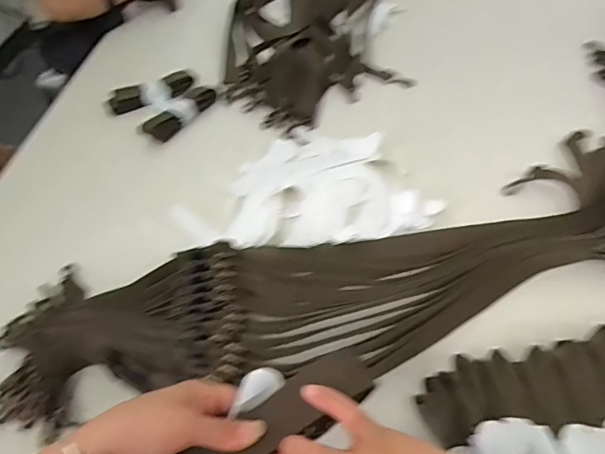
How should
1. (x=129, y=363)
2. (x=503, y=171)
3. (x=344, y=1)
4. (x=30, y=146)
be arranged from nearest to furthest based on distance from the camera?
(x=129, y=363)
(x=503, y=171)
(x=30, y=146)
(x=344, y=1)

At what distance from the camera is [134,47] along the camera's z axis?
1224 millimetres

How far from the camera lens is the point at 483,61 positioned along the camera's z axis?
1.095m

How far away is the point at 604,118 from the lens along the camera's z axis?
91.5 centimetres

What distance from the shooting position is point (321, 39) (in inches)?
44.54

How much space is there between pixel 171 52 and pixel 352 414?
1.156m

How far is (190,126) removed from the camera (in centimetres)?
98.4

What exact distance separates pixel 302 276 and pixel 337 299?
2.48 inches

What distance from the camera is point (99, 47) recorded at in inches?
48.24

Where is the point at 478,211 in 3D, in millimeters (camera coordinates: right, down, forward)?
(294, -25, 775)

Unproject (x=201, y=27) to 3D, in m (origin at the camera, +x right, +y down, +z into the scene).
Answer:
(-0.276, -0.546, 1.303)

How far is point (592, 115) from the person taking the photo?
926 millimetres

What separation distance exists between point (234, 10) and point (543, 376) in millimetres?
1152

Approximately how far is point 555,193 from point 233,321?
1.851 ft

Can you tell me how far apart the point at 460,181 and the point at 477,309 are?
264 millimetres

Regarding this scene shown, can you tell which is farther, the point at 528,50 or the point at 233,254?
the point at 528,50

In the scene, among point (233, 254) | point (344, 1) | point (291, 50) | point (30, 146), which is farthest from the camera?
point (344, 1)

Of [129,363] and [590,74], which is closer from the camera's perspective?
[129,363]

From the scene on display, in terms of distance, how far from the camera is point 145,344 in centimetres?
61.7

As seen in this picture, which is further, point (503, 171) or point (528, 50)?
point (528, 50)

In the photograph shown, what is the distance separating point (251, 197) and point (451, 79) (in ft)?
1.837

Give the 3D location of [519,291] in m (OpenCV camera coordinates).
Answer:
(0.320, 0.095, 0.683)

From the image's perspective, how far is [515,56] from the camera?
1.093 meters
